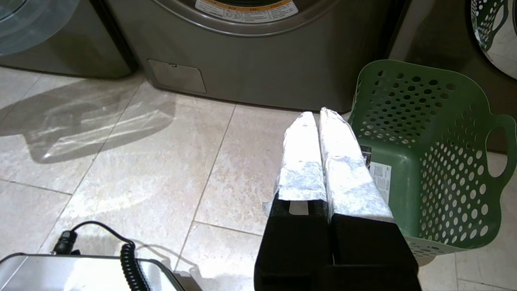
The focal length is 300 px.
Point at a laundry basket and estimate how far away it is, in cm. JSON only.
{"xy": [426, 150], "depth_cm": 83.8}
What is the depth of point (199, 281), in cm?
70.4
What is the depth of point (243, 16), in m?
0.715
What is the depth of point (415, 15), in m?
0.625
